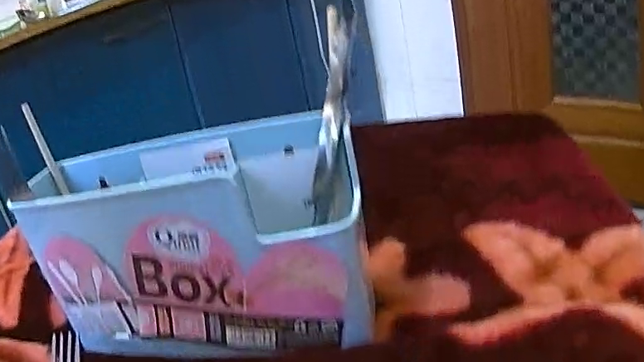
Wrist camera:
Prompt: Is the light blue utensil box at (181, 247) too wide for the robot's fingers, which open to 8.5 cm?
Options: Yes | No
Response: Yes

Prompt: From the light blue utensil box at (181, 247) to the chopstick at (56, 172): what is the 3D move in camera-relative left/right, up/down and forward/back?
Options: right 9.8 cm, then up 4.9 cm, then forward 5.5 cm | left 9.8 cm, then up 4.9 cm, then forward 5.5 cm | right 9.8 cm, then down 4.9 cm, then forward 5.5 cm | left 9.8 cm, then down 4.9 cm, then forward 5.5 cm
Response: left 9.8 cm, then up 4.9 cm, then forward 5.5 cm

